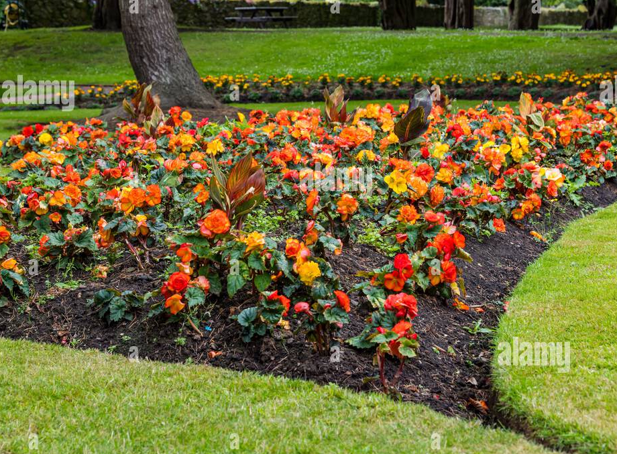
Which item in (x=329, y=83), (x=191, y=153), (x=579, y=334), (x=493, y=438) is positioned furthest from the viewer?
(x=329, y=83)

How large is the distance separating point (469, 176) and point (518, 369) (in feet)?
7.03

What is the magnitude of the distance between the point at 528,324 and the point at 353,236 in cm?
115

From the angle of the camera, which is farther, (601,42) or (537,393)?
(601,42)

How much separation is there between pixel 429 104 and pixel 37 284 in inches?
125

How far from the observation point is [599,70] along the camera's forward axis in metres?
14.6

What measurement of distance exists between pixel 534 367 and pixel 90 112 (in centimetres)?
1061

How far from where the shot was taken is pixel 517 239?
4.98 meters

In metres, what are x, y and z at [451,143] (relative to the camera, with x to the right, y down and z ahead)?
(1.09, -0.63, 5.87)

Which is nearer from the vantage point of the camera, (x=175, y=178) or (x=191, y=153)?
(x=175, y=178)

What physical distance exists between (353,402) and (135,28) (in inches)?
323

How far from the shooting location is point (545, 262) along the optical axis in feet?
14.9

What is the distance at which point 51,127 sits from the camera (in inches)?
290

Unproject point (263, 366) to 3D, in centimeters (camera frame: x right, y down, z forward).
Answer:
(-19, 58, 327)

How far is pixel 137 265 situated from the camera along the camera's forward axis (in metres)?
4.12

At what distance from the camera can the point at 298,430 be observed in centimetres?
268

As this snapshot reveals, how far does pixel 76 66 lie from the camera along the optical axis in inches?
785

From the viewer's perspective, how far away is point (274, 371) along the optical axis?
3236 mm

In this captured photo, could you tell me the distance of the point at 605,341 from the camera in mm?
3343

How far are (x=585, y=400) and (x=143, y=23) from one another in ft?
28.0

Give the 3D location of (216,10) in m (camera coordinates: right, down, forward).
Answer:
(-4.07, -9.58, 34.27)

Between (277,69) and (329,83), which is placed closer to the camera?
(329,83)

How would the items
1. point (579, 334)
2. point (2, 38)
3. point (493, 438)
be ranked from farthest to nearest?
point (2, 38) → point (579, 334) → point (493, 438)
